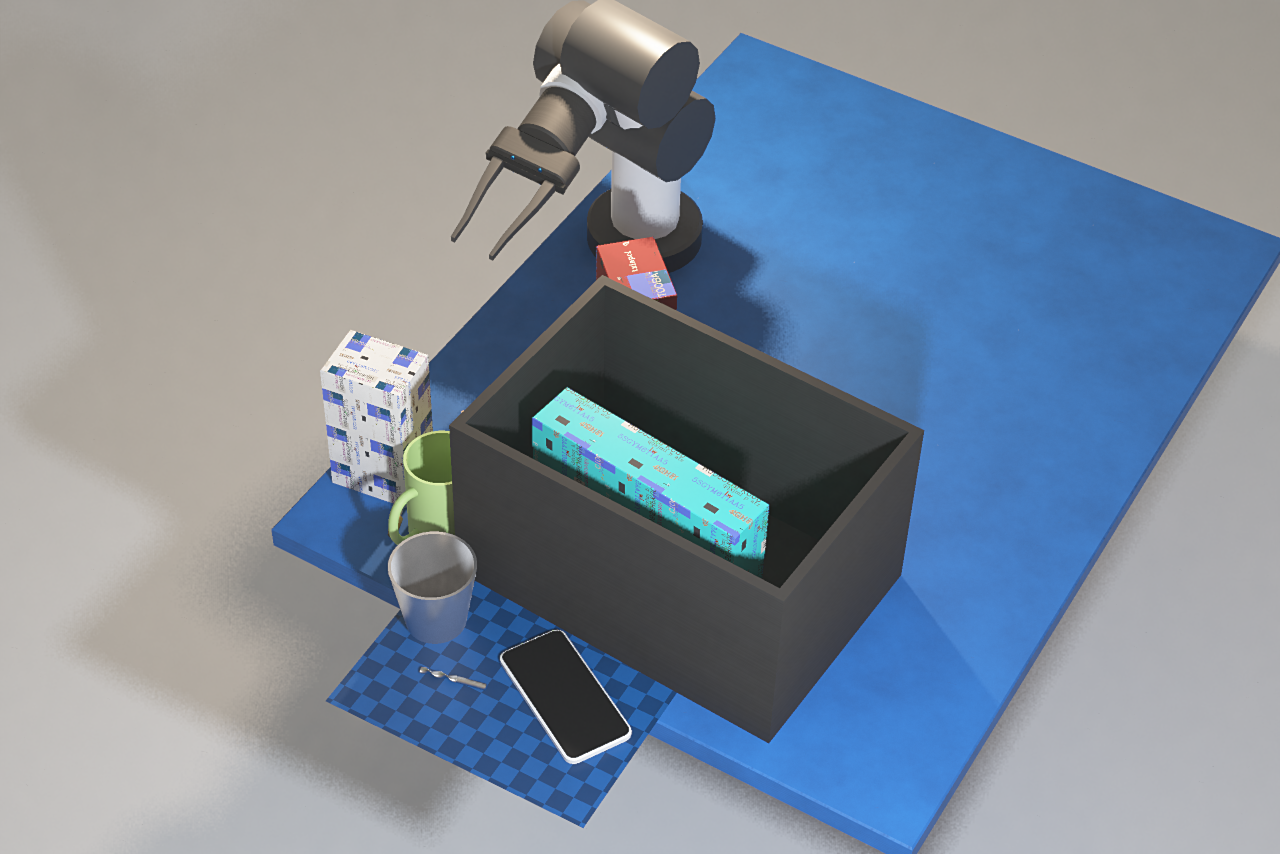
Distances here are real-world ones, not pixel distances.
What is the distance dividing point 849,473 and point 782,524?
13.8cm

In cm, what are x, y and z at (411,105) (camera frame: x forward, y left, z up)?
(395.5, 38.3, 53.9)

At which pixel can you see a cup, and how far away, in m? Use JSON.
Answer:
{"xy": [433, 584], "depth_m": 2.399}

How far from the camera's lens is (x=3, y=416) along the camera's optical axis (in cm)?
344.8

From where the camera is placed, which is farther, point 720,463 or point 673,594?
point 720,463

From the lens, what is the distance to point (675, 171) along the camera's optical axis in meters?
2.650

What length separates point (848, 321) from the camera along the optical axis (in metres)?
2.703

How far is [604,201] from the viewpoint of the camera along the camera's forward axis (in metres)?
2.783

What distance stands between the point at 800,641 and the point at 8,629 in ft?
4.523

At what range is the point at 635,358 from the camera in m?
2.463

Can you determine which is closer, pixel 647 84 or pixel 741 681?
pixel 741 681

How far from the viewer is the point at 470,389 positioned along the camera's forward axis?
261.6cm

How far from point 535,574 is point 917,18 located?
208.0 centimetres

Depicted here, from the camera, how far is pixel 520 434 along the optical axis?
2.399m

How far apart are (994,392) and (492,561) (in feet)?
2.042

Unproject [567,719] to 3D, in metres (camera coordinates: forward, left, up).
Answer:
(2.301, 0.071, -0.286)

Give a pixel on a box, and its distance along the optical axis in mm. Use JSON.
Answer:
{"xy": [374, 412], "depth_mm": 2403}

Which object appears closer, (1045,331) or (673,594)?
(673,594)

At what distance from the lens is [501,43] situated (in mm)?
4075
